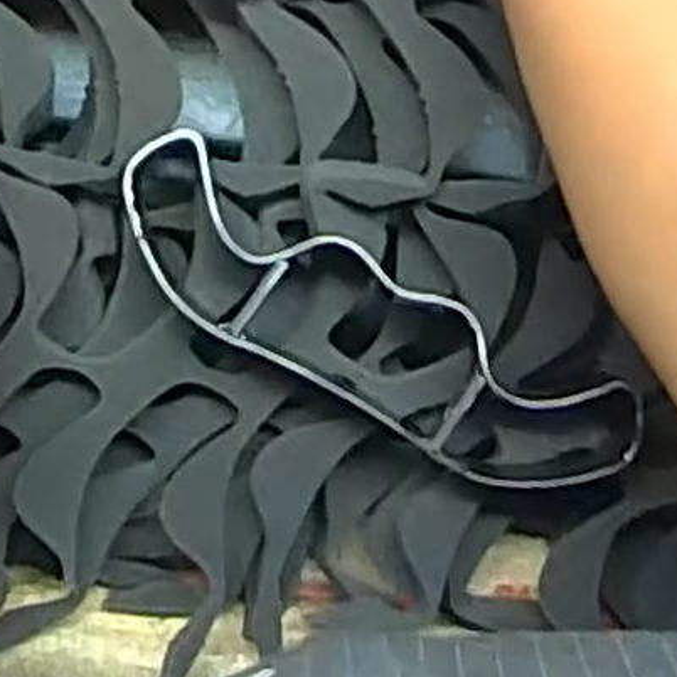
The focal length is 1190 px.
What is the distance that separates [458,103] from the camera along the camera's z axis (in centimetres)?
43.9

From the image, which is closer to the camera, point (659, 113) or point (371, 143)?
point (659, 113)

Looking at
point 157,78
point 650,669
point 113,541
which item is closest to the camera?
point 650,669

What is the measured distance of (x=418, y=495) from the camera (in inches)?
18.21

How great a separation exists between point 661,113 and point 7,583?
0.32 metres

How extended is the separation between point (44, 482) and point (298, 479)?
0.10m

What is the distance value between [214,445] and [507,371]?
0.12 m

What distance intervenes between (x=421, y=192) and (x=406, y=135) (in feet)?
0.08

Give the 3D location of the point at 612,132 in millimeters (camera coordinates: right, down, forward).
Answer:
(82, -62, 353)

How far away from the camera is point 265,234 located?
460 millimetres

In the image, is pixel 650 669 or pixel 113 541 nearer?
pixel 650 669

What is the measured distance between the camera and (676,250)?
13.69 inches

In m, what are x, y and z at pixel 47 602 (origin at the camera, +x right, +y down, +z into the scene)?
(-0.116, 0.104, 0.485)

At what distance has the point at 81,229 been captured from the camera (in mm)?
449

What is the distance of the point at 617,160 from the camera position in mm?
355

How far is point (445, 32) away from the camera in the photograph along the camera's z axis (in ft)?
1.44

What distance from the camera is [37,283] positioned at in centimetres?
44.4

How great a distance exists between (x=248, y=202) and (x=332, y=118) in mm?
47

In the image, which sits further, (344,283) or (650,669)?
(344,283)

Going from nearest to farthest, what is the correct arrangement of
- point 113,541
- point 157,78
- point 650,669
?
point 650,669, point 157,78, point 113,541

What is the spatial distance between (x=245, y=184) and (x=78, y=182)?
0.206 ft

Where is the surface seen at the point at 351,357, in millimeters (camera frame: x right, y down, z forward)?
(5, 7, 480)

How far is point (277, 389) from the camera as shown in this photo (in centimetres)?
46.4
